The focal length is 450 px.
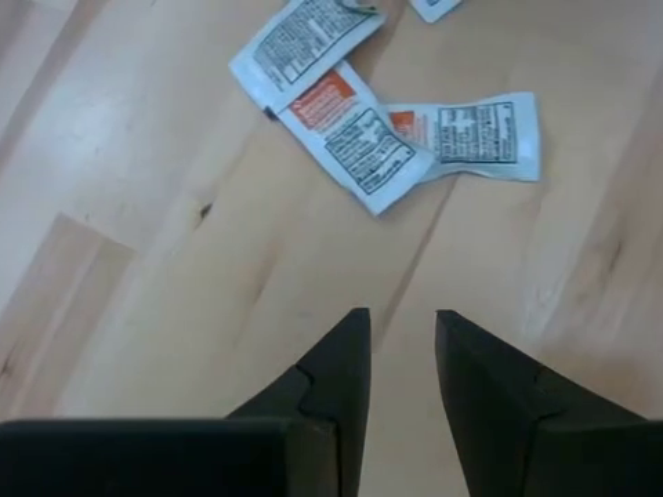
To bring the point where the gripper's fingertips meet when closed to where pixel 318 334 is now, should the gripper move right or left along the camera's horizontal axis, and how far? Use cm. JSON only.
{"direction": "left", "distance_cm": 2.2}

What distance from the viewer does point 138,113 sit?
0.579 ft

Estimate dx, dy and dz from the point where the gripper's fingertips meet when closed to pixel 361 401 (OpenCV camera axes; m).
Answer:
(-0.012, 0.009, -0.026)

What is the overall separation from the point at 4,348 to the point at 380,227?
14.3 cm

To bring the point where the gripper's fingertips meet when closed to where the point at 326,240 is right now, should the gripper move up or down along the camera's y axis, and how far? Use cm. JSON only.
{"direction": "up", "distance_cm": 2.1}

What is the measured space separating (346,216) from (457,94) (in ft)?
0.184

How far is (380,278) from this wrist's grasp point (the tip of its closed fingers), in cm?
3.7

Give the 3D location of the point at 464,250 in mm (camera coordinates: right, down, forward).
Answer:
(42, 1, 140)

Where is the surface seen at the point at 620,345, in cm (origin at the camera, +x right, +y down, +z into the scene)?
(8.4, 2.8, 12.5)

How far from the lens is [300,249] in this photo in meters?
0.152

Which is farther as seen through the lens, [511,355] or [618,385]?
[618,385]

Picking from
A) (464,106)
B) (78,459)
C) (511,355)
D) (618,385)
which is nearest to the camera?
(78,459)

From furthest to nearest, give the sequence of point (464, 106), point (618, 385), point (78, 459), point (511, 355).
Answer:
point (464, 106)
point (618, 385)
point (511, 355)
point (78, 459)

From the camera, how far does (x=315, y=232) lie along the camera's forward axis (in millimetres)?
152

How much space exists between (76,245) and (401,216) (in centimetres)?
12.0

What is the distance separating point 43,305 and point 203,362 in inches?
2.64

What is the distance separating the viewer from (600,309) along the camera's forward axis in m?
0.128

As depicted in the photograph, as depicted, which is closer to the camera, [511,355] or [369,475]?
[511,355]

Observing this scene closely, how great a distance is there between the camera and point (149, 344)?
6.22 inches

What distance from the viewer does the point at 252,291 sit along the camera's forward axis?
153 mm

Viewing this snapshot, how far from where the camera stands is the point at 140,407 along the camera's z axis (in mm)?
155

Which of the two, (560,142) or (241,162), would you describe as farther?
(241,162)

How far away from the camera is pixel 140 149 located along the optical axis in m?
0.173

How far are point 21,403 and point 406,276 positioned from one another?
0.467ft

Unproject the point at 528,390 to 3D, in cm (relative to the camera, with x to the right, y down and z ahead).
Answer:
(2.9, 2.1, 6.5)

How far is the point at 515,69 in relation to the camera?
0.147m
